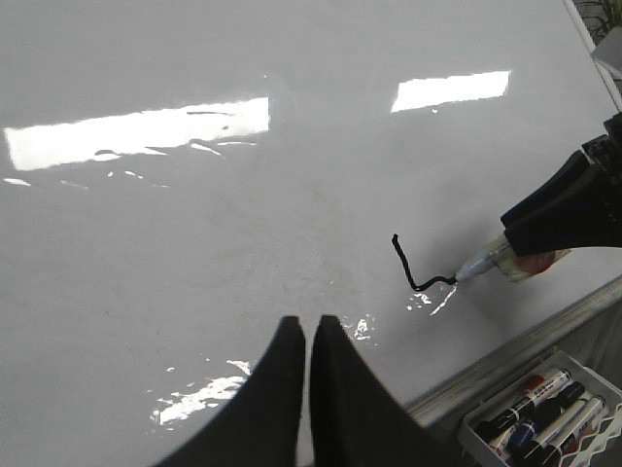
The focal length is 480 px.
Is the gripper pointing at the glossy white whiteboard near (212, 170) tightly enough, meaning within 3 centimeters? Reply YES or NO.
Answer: NO
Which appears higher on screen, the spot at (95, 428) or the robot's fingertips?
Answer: The robot's fingertips are higher in the shot.
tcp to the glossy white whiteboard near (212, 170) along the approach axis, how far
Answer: Ignoring sideways offset, the glossy white whiteboard near (212, 170) is ahead of the fingertips along the tool axis by 185 millimeters.
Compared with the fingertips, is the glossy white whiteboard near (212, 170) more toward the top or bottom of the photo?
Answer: The glossy white whiteboard near (212, 170) is nearer the top of the photo than the fingertips.
